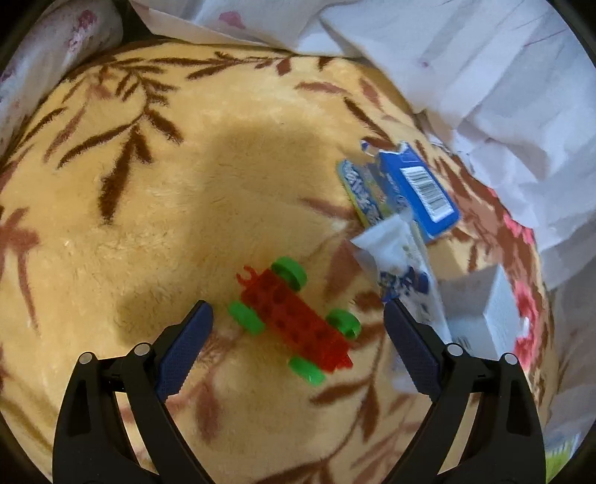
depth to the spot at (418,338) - 3 in
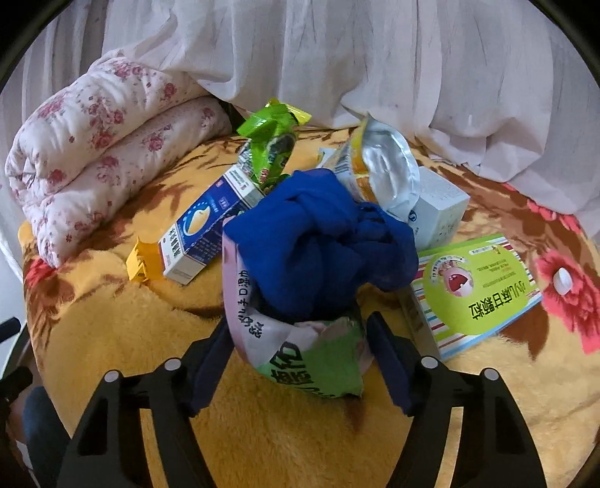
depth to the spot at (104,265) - 8 in
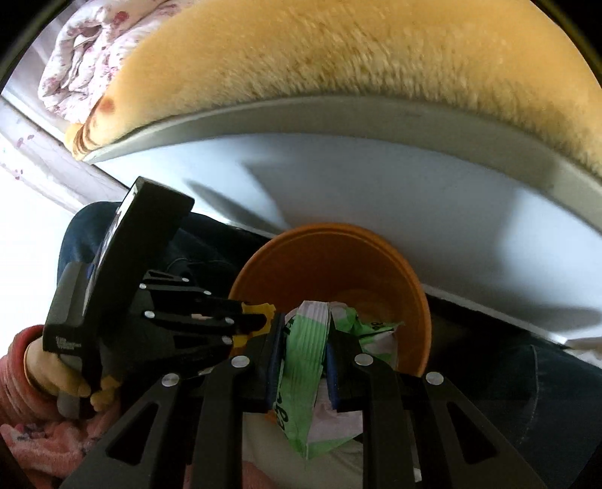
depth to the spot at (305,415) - 3 in
